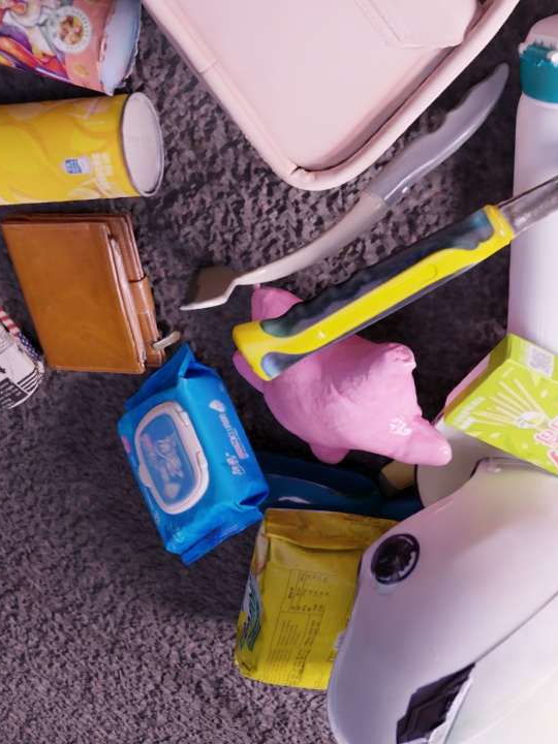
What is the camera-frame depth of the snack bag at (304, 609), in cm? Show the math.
Edge pixels: (330, 511), (290, 686)
Physical size parallel to the image plane ≈ 15.2 cm
Size in the image = √((330 - 290)² + (686 - 511)²) = 180 px
Focal length ≈ 950 px
Distance from the camera = focal length · physical size / size in the image = 950 · 15.2 / 180 = 80.2 cm
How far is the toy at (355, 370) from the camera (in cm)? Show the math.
Edge pixels: (234, 352), (451, 454)
Physical size parallel to the image plane ≈ 17.4 cm
Size in the image = √((451 - 234)² + (454 - 352)²) = 240 px
Distance from the camera = focal length · physical size / size in the image = 950 · 17.4 / 240 = 68.9 cm
